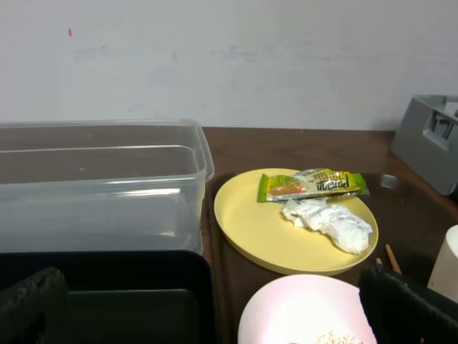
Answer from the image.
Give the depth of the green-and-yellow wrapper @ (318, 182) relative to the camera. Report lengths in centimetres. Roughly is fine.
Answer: 41
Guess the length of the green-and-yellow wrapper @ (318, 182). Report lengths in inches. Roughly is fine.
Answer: 5
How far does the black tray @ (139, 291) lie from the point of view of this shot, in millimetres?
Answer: 280
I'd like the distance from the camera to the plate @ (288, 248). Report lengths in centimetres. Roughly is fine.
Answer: 33
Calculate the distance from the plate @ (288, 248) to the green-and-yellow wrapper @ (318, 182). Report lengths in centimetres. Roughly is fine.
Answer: 12
